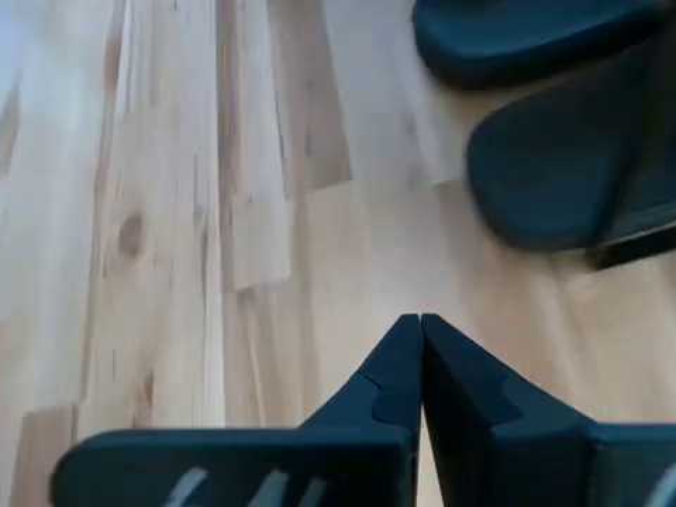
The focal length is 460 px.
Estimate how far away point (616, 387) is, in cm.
19.8
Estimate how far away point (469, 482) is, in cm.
6.7
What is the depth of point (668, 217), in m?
0.200
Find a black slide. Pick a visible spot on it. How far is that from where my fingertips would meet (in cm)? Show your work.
Where the fingertips would meet: pixel (427, 332), depth ~ 10.9 cm
Black slide: pixel (495, 42), depth ~ 24.7 cm
Forward = object depth - fingertip depth = 24.7 - 10.9 = 13.8 cm
Right of the fingertips ~ 5.0 cm
Down from the fingertips ~ -13.3 cm
Distance = sqrt(forward**2 + right**2 + down**2) = sqrt(13.8**2 + 5.0**2 + (-13.3)**2) = 19.8 cm
